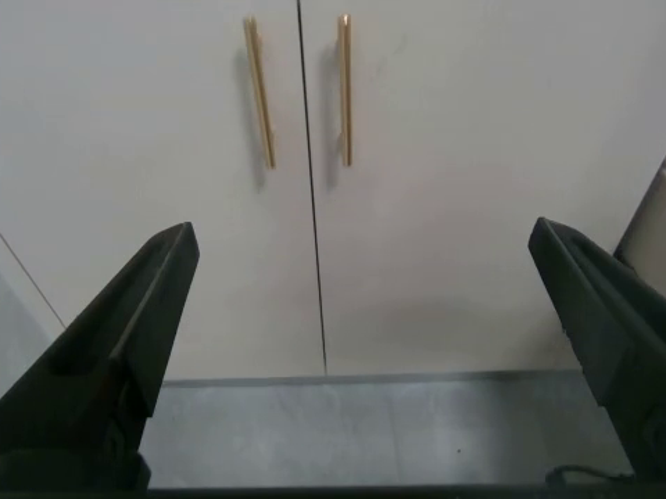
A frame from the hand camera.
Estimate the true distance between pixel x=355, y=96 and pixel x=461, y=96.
About 11.0 centimetres.

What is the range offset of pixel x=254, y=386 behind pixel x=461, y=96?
About 49.0 centimetres.

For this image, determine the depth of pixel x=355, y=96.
About 46.5 centimetres.

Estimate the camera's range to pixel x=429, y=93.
About 46.6 centimetres.

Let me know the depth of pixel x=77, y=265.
About 61.0 centimetres.

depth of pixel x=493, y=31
About 42.5 centimetres.

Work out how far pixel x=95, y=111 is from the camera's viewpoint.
About 46.1 centimetres.

